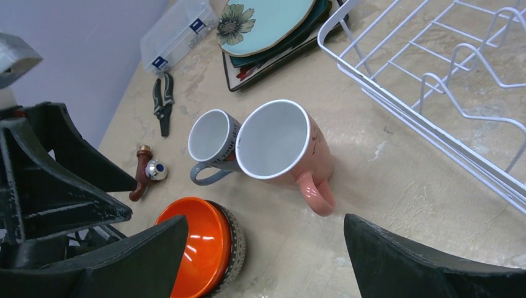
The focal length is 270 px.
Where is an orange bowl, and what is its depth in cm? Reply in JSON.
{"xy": [207, 249], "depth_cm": 31.5}
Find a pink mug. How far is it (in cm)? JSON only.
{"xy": [283, 156], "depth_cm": 30.9}
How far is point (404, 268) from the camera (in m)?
0.08
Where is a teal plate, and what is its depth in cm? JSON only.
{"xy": [258, 22], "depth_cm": 45.0}
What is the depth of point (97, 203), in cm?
23.5
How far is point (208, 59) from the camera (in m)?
0.55
